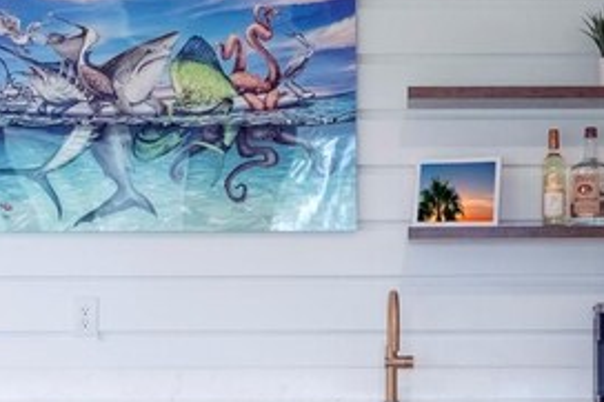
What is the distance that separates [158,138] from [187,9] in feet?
1.26

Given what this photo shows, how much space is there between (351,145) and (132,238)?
0.70 metres

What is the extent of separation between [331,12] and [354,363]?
1023 millimetres

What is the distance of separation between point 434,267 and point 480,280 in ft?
0.47

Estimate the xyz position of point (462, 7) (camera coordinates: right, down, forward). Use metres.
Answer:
(0.47, -0.56, 3.65)

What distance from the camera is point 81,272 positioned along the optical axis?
12.1ft

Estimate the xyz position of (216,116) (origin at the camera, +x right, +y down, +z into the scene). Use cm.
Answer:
(-25, -24, 367)

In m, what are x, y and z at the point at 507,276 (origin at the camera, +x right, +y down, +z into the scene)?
(0.60, 0.22, 3.60)

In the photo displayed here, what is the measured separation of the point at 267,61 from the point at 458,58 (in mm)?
556

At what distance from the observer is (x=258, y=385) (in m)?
3.62

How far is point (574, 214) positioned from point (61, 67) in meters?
1.54

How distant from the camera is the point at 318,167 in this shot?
143 inches

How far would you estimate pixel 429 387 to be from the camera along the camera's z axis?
11.8 ft

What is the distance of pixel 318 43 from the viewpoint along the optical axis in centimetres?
365

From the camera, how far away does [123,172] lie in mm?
3680

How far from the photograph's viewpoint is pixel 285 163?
3.64 m

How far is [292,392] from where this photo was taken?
3.62m

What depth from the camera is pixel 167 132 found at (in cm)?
368
